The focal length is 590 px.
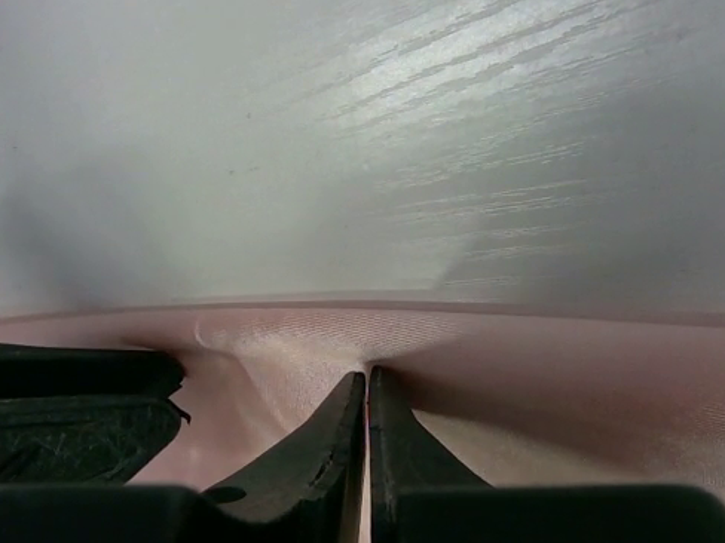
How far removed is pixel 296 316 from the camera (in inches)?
6.25

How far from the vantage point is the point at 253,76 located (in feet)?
0.437

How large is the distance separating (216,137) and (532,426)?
0.102 m

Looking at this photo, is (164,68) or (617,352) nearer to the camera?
(617,352)

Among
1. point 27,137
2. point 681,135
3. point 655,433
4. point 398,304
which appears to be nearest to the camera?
point 681,135

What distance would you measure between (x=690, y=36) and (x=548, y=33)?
0.021 m

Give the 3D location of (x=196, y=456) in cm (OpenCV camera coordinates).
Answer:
(-6.2, 7.0, 22.0)

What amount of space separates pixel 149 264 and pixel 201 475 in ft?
0.296

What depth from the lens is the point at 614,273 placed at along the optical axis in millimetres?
107

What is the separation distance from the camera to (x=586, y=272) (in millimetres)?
110

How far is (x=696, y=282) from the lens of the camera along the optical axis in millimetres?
99

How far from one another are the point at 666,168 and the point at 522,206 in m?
0.026

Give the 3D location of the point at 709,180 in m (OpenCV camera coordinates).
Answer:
(0.056, -0.015, 0.093)

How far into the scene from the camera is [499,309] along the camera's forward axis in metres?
0.123

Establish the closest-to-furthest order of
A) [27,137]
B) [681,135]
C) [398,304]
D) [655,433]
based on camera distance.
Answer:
1. [681,135]
2. [655,433]
3. [398,304]
4. [27,137]

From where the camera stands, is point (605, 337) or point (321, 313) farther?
point (321, 313)

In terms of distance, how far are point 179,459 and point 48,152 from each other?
12.0cm

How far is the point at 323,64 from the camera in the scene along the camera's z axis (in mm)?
122

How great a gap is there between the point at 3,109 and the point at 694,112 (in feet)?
0.636

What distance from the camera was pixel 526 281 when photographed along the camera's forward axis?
117 millimetres

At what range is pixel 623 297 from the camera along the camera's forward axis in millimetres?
107

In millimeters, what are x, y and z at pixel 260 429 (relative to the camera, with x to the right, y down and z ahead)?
(-33, 52, 191)
